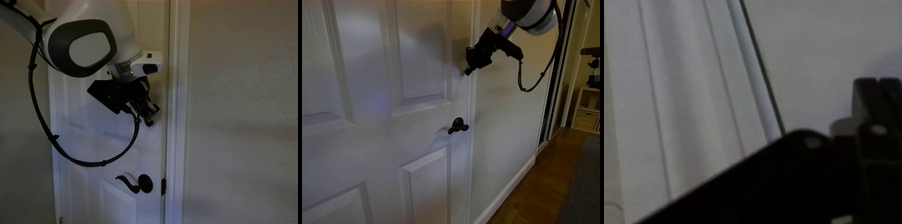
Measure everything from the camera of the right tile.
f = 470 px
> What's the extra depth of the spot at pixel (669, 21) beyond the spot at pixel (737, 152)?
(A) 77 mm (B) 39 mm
(B) 39 mm
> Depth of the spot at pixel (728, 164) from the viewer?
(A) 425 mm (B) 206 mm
(B) 206 mm
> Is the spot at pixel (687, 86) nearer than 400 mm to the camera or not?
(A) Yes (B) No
(A) Yes
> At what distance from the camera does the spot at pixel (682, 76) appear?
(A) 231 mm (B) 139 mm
(A) 231 mm
